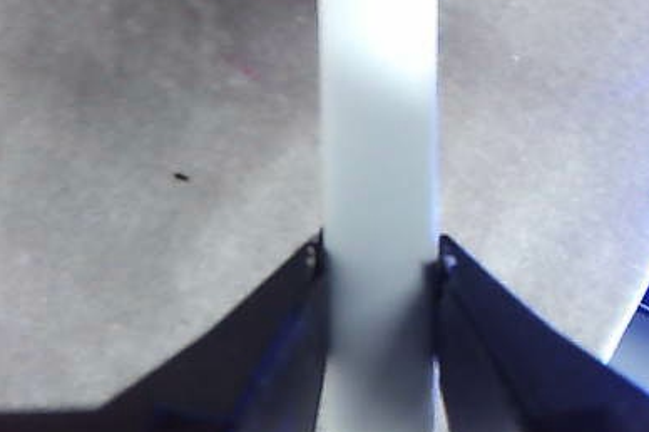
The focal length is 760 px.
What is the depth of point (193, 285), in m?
0.262
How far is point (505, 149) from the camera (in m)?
0.246
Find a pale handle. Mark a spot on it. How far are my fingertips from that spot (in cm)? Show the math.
Where the fingertips would meet: at (380, 262), depth: about 13.3 cm
Pale handle: at (377, 41), depth: about 10.8 cm
Forward = object depth - fingertip depth = 10.8 - 13.3 = -2.5 cm
Right of the fingertips: about 0.0 cm
Down from the fingertips: about -3.7 cm
Distance = sqrt(forward^2 + right^2 + down^2) = sqrt((-2.5)^2 + 0.0^2 + (-3.7)^2) = 4.5 cm
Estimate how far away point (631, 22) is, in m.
0.238
